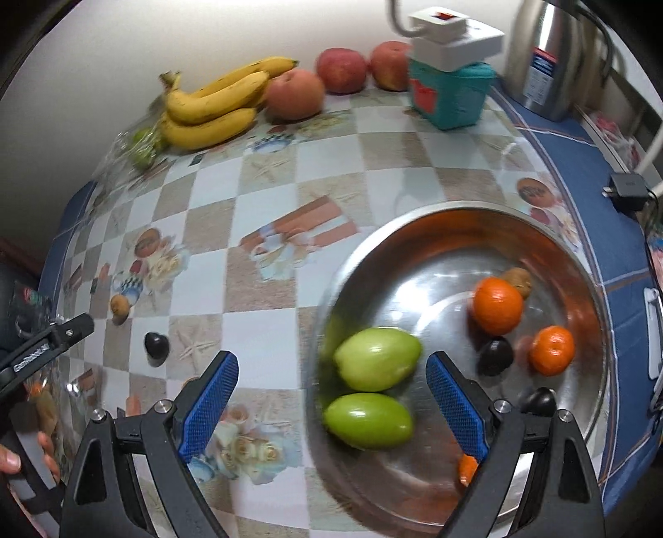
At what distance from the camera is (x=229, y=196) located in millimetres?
241

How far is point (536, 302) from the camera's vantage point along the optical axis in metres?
0.15

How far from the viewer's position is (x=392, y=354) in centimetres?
13.8

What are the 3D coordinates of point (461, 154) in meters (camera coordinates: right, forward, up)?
(0.135, 0.211, 0.134)

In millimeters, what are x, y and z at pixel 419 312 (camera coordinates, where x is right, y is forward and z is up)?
(63, 172, -19)

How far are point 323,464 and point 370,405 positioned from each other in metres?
0.07

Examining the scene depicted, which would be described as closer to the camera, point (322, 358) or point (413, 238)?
point (322, 358)

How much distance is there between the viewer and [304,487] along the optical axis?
0.14 metres

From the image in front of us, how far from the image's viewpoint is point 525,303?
156 mm

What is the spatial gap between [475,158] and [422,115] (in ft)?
0.29

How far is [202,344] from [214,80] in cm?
35.2

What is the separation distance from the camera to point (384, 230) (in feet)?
0.53

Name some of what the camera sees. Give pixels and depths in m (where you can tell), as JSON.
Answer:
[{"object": "teal box", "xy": [452, 95], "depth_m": 0.179}, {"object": "dark fruit", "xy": [495, 358], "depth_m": 0.134}, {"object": "small brown fruit", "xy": [518, 279], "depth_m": 0.144}, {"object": "steel bowl", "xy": [489, 224], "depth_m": 0.159}, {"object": "steel kettle", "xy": [551, 58]}]

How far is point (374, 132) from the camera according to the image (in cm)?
23.7

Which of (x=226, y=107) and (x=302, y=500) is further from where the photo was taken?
(x=226, y=107)

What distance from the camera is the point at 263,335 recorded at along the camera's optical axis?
187 mm

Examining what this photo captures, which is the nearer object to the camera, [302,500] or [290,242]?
[302,500]

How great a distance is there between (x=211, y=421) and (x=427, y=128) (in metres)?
0.31
